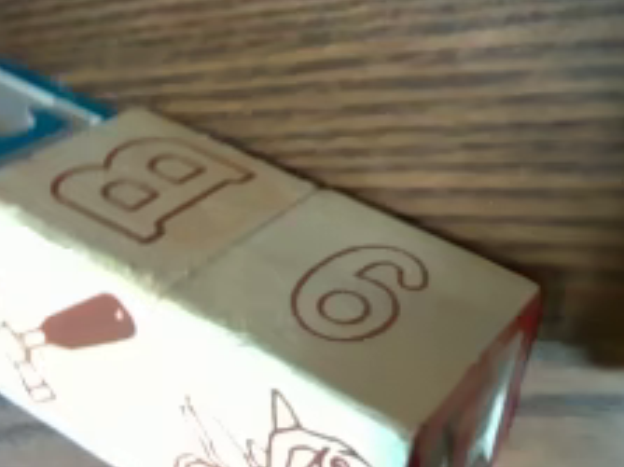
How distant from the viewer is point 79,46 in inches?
5.20

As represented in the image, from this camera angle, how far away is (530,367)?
0.361ft

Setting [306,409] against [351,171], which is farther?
[351,171]

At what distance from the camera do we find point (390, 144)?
0.353ft

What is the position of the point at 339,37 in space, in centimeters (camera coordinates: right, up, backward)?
(0.4, 2.3, -10.5)

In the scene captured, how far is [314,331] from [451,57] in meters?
0.03

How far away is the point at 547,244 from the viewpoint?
0.331 ft

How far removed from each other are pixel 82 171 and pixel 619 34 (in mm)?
66

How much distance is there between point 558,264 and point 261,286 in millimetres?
33

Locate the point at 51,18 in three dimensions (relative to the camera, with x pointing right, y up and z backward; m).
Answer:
(-0.035, 0.030, -0.133)

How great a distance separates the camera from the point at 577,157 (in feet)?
0.31

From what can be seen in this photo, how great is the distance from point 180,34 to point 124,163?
0.059 ft

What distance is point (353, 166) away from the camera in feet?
0.37

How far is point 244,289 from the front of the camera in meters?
0.10

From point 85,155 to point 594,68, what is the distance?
0.06 m

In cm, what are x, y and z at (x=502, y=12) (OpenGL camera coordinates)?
(2.0, 2.3, -9.2)

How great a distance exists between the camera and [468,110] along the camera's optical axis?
0.10 metres

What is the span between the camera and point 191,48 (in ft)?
0.39
